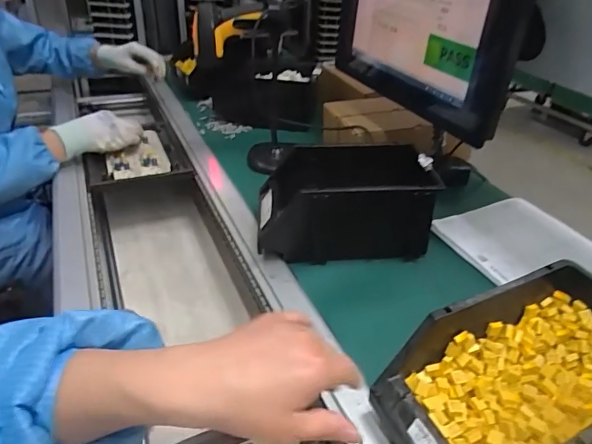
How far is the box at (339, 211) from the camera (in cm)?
67.8
